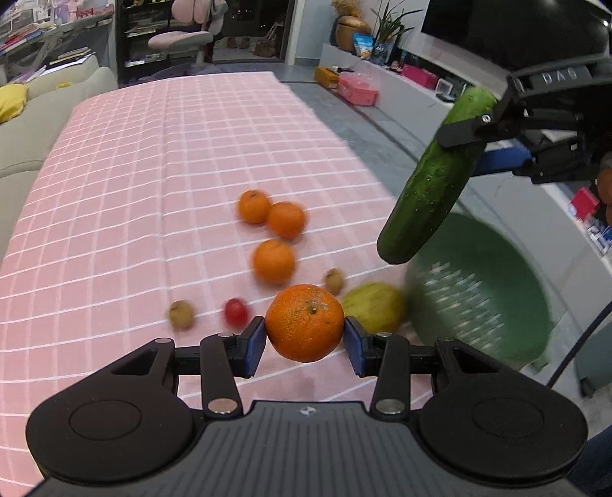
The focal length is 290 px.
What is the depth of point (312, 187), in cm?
41.4
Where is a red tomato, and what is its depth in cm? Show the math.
Location: (236, 313)
Edges: (236, 298), (236, 327)
Size in pixels = 327 − 298 = 29 px
Physical size ≈ 2.6 cm
Distance from the camera = focal length × physical size / size in pixels = 290 × 2.6 / 29 = 26.0 cm
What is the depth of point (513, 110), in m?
0.099
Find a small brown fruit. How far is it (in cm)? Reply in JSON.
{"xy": [181, 314], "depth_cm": 23.2}
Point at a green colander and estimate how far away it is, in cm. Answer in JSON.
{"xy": [472, 289], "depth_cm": 33.3}
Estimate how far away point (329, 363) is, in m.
0.248
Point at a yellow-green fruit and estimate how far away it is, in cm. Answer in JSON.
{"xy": [377, 304], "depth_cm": 22.9}
